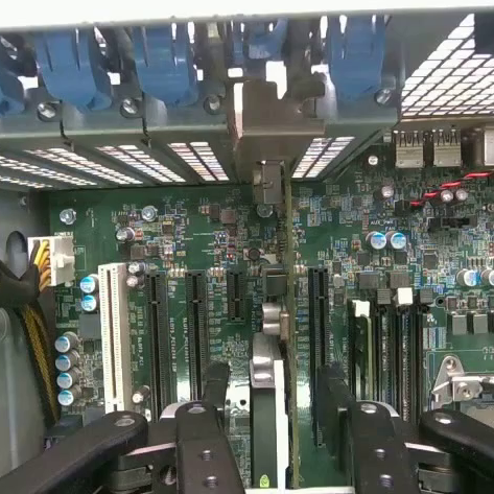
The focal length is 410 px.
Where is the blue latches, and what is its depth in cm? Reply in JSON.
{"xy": [162, 62], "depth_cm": 8.4}
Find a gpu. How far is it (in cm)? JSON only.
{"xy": [269, 404], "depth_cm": 13.5}
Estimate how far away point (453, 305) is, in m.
0.208
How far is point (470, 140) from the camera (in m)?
0.189
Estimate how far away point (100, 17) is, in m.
0.058
